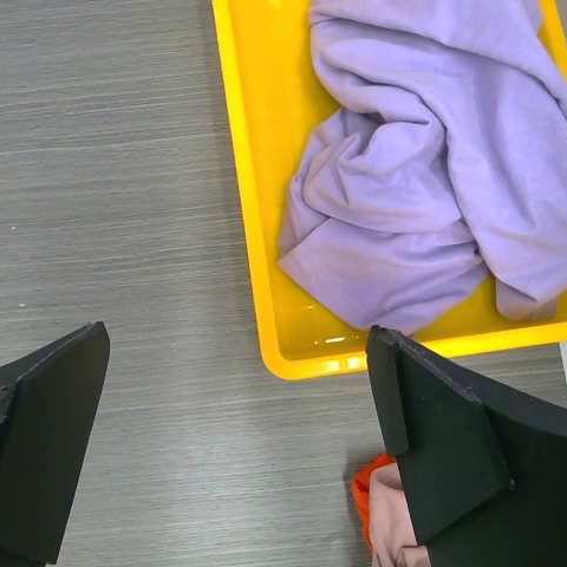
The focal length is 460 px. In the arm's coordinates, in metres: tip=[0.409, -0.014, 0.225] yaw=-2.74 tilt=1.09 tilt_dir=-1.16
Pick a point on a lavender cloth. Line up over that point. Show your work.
Lavender cloth: pixel (450, 174)
Going straight down, the gripper lands at: (248, 366)
Gap right in the image ≈ 0.135 m
Gap up in the image ≈ 0.122 m
Image right, in the arm's axes = (cos(yaw), sin(yaw)) = (cos(-2.74), sin(-2.74)) = (-0.920, -0.391)
Image up, in the arm's axes = (-sin(yaw), cos(yaw)) = (0.391, -0.920)
Move = gap right × image right + gap up × image up = 0.135 × (-0.920, -0.391) + 0.122 × (0.391, -0.920) = (-0.076, -0.165) m
Target = tip + move = (0.409, -0.014) + (-0.076, -0.165) = (0.333, -0.179) m
Distance to move = √((-0.076)² + (-0.165)²) = 0.182 m
Lined up before the move (within 0.02 m)? 0.182 ≥ 0.02, so no
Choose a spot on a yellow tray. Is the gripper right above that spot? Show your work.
Yellow tray: pixel (277, 100)
Going straight down, the gripper lands at: (248, 366)
Gap right in the image ≈ 0.024 m
Gap up in the image ≈ 0.219 m
Image right, in the arm's axes = (cos(yaw), sin(yaw)) = (cos(-2.74), sin(-2.74)) = (-0.920, -0.391)
Image up, in the arm's axes = (-sin(yaw), cos(yaw)) = (0.391, -0.920)
Move = gap right × image right + gap up × image up = 0.024 × (-0.920, -0.391) + 0.219 × (0.391, -0.920) = (0.064, -0.211) m
Target = tip + move = (0.409, -0.014) + (0.064, -0.211) = (0.473, -0.225) m
Distance to move = √(0.064² + (-0.211)²) = 0.220 m
Lined up (within 0.02 m)? 0.220 ≥ 0.02, so no
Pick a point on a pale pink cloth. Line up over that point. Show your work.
Pale pink cloth: pixel (395, 546)
Going straight down, the gripper lands at: (248, 366)
Gap right in the image ≈ 0.094 m
Gap up in the image ≈ -0.114 m
Image right, in the arm's axes = (cos(yaw), sin(yaw)) = (cos(-2.74), sin(-2.74)) = (-0.920, -0.391)
Image up, in the arm's axes = (-sin(yaw), cos(yaw)) = (0.391, -0.920)
Move = gap right × image right + gap up × image up = 0.094 × (-0.920, -0.391) + (-0.114) × (0.391, -0.920) = (-0.131, 0.068) m
Target = tip + move = (0.409, -0.014) + (-0.131, 0.068) = (0.278, 0.054) m
Distance to move = √((-0.131)² + 0.068²) = 0.148 m
Lined up before the move (within 0.02 m)? 0.148 ≥ 0.02, so no
